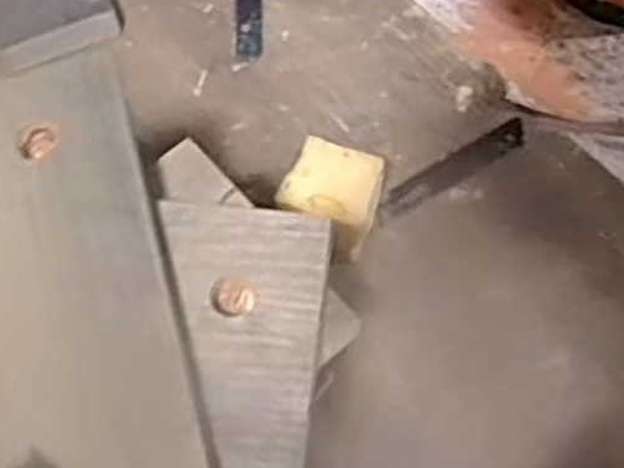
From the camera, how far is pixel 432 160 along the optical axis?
52.8 cm

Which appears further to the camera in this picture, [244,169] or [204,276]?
[244,169]

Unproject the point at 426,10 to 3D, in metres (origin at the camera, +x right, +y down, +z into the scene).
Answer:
(0.070, -0.136, 0.574)

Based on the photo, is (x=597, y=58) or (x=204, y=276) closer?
(x=204, y=276)

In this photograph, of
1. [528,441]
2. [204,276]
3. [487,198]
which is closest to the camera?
[204,276]

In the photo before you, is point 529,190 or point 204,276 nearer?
point 204,276

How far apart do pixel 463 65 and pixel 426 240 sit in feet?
0.38

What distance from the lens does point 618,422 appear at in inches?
18.29

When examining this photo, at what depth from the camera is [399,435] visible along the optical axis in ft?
1.52

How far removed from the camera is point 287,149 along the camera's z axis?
0.53m

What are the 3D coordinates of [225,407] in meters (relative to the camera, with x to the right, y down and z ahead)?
(-0.026, 0.053, 0.289)

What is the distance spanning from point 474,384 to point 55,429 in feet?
0.84

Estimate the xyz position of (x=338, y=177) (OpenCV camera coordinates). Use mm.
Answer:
(13, -28, 475)

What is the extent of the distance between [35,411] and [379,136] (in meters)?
0.30

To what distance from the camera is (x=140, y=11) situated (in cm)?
58.0

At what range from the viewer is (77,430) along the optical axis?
0.27 meters

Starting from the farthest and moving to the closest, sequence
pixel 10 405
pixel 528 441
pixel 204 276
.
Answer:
pixel 528 441 > pixel 204 276 > pixel 10 405

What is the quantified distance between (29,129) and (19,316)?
6.8 centimetres

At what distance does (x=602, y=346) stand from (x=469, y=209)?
9.8 cm

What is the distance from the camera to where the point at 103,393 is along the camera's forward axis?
0.912 feet

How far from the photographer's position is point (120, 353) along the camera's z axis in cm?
28.2

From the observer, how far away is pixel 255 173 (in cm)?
52.3

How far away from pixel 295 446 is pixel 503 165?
28.2 centimetres
